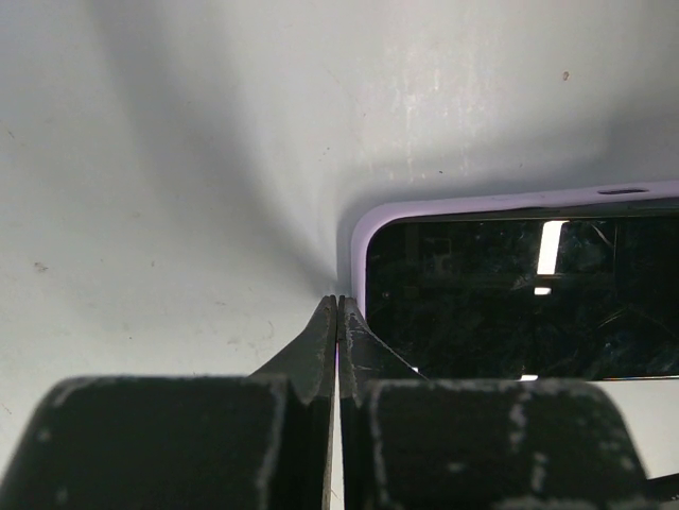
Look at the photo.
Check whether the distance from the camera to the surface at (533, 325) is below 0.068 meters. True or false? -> False.
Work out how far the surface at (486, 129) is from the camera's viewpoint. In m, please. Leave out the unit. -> 0.136
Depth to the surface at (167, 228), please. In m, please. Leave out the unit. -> 0.135
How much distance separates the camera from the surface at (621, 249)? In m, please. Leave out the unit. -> 0.146
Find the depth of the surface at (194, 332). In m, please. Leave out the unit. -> 0.153
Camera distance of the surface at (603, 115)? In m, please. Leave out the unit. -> 0.140
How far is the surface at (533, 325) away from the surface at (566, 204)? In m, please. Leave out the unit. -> 0.045
